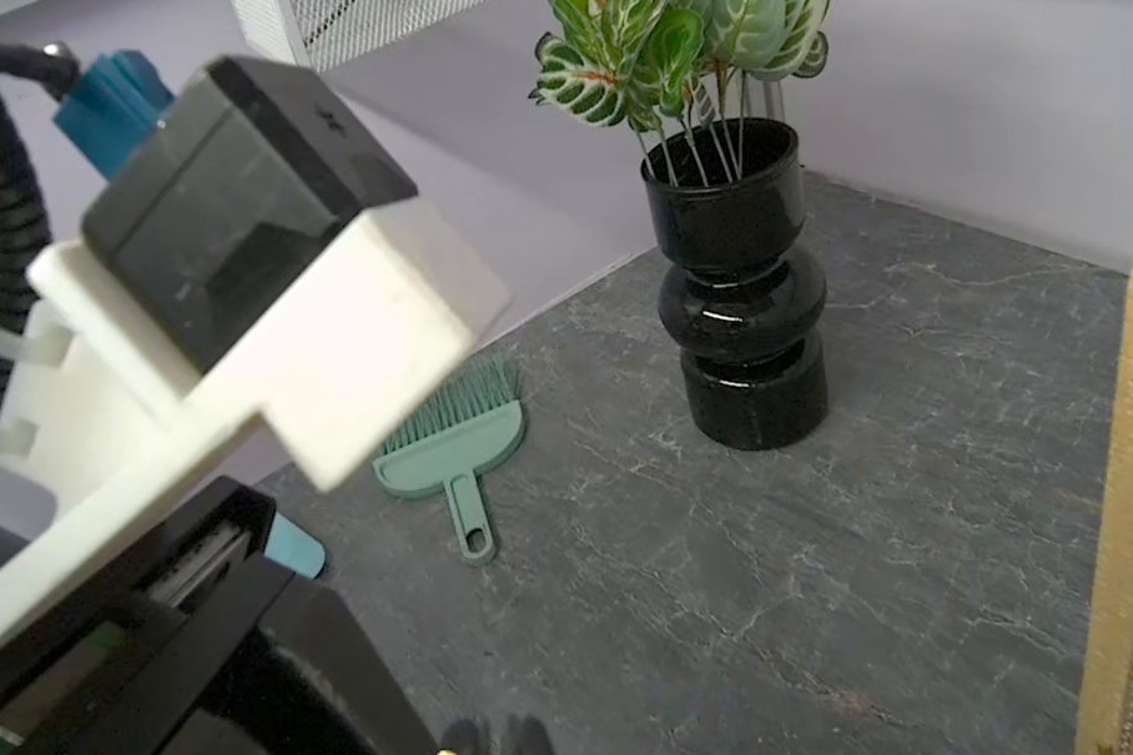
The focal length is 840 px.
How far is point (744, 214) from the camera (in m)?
0.46
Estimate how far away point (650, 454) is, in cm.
56.9
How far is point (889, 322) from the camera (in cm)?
60.5
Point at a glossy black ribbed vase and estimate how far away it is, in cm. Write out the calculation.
Position in the image: (739, 291)
Opposite edges: (660, 294), (823, 275)
Span in the image = sqrt((823 - 660)^2 + (294 - 275)^2) = 164 px
Actual span ≈ 9.8 cm
Distance from the camera = focal length * actual span / span in the image = 840 * 9.8 / 164 = 50.2 cm
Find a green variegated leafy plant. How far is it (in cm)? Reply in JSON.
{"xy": [680, 25], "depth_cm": 42.6}
